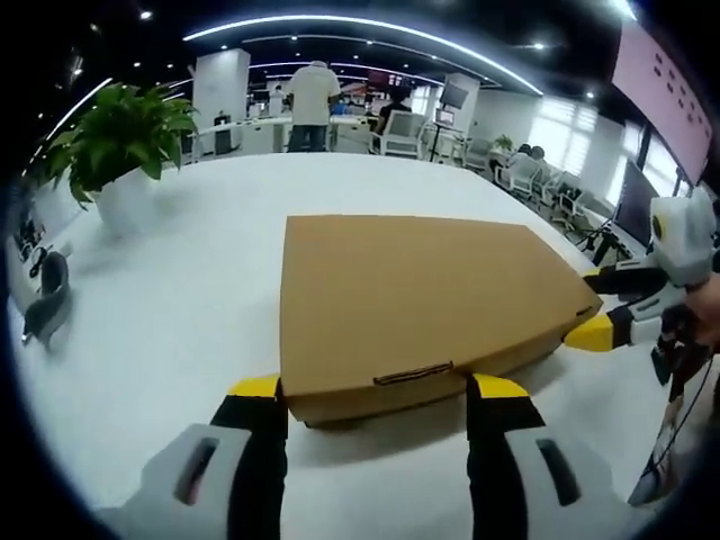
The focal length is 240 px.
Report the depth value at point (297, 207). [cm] Around 41 cm.
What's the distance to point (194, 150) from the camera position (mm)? That's 2777 mm.
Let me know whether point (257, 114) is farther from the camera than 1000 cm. No
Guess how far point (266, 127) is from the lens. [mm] The camera is 2246 mm from point (266, 127).
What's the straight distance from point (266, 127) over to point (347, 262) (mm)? It comes to 3012 mm.
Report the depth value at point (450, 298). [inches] 5 in from the camera.
